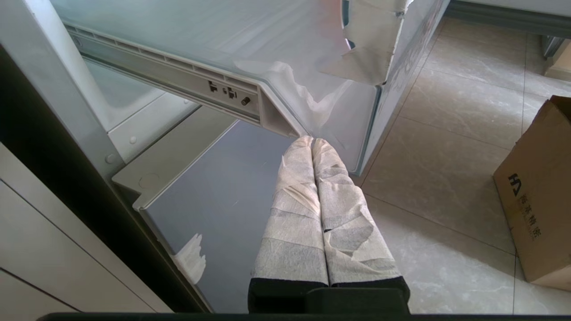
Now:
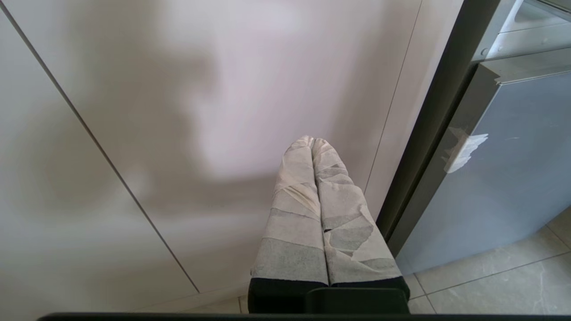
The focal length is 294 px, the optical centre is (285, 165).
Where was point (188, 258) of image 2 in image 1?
out of view
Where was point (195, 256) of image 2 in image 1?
out of view
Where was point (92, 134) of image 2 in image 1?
out of view
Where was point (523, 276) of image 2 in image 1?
[448, 254]
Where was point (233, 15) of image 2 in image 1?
out of view
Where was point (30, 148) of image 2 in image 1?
out of view
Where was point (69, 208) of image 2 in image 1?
out of view
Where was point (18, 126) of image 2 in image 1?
out of view
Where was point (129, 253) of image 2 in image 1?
out of view
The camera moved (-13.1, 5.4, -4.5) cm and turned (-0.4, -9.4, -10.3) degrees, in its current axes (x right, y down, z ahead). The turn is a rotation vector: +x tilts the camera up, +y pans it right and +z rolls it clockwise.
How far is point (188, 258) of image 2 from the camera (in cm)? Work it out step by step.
In image 1: out of view, so can't triangulate
Depth ≈ 68.4 cm
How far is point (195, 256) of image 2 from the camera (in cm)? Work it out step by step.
In image 1: out of view, so can't triangulate
Depth ≈ 68.2 cm
